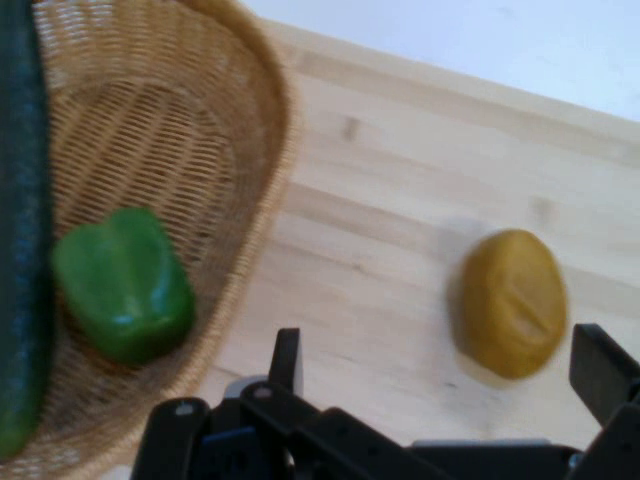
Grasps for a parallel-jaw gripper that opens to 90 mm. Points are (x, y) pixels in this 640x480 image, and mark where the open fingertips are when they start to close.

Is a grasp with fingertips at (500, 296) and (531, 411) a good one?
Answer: No

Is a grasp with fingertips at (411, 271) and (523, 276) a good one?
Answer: No

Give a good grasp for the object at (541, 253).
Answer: [[444, 269], [571, 346]]

